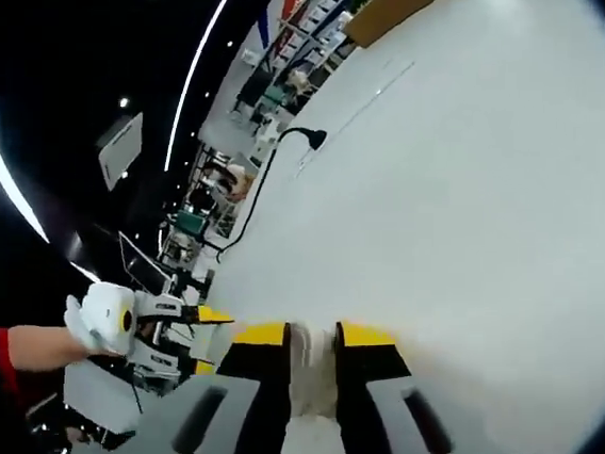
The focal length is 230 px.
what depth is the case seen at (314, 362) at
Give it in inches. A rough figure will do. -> 5 in.
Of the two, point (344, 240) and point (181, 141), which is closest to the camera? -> Point (344, 240).
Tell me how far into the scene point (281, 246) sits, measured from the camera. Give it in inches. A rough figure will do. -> 11 in.
